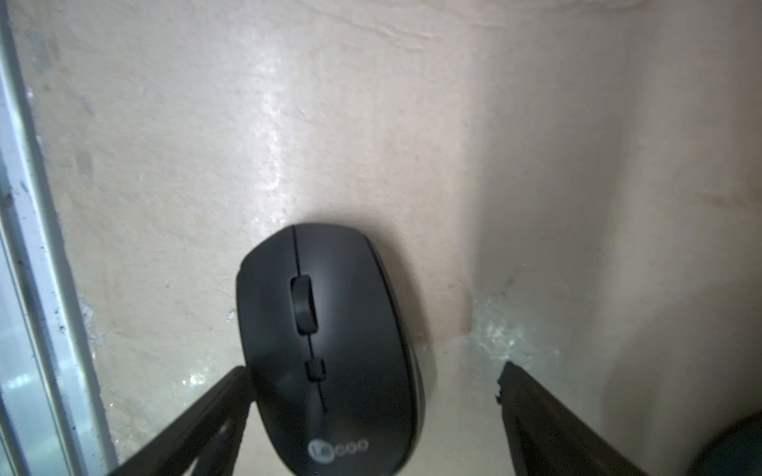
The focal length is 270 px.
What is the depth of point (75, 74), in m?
0.094
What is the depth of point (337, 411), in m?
0.088
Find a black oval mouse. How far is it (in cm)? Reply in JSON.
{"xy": [329, 354], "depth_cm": 8.6}
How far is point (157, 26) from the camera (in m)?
0.091
